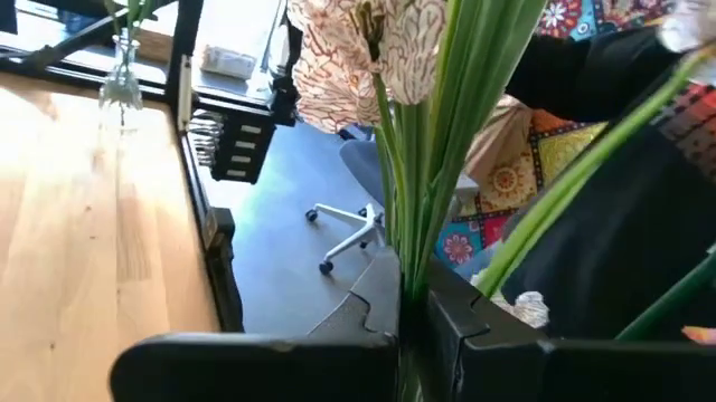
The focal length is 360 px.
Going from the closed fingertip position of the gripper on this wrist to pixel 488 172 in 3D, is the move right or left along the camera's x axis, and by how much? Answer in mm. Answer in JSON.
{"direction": "right", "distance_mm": 554}

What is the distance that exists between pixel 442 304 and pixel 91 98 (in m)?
0.824

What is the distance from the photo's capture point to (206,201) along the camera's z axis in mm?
578

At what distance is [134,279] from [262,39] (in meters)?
3.498

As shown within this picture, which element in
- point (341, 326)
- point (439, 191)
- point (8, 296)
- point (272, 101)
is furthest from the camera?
point (272, 101)

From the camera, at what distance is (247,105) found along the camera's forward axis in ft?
2.931

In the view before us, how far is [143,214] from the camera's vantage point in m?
0.510

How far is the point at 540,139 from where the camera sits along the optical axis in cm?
149.6

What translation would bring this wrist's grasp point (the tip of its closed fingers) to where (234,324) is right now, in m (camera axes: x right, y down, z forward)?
(-0.163, 0.126, 0.326)

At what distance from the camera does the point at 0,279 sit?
36.2 centimetres

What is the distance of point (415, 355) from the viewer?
0.258ft

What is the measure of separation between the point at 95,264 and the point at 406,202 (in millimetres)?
464

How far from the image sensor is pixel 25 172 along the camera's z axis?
47.7 cm

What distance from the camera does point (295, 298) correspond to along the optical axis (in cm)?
160.7

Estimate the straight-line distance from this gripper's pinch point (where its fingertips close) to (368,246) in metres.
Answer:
2.062

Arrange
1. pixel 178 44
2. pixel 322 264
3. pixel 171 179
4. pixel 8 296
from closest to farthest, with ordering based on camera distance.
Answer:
pixel 8 296 → pixel 171 179 → pixel 178 44 → pixel 322 264

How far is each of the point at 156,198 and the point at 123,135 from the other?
0.565ft

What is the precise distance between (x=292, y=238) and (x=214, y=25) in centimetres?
227.5

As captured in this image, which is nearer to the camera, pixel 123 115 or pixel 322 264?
pixel 123 115

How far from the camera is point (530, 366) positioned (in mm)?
36

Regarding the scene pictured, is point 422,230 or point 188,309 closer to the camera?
point 422,230

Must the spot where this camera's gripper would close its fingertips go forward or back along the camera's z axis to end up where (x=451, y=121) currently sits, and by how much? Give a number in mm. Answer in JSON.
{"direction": "back", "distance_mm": 21}

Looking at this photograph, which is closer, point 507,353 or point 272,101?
point 507,353

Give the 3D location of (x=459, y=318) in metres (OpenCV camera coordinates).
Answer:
(0.017, 0.020, 0.064)

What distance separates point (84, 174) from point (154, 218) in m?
0.123

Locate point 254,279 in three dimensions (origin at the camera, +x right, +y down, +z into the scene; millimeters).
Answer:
(-471, 331, 1596)

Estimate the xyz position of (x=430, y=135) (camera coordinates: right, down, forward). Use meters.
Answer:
(0.017, -0.017, 0.089)
